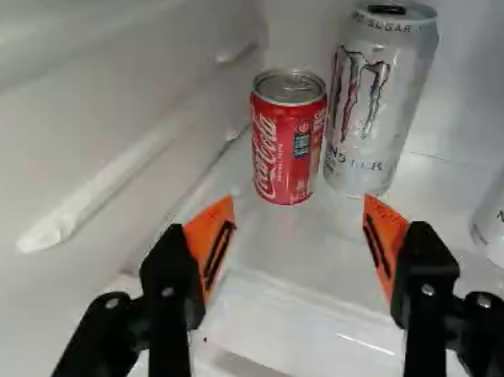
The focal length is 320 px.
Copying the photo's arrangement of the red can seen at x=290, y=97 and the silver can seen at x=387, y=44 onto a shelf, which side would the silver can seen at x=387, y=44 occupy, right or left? right
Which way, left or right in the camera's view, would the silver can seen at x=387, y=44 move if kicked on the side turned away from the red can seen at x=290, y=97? left
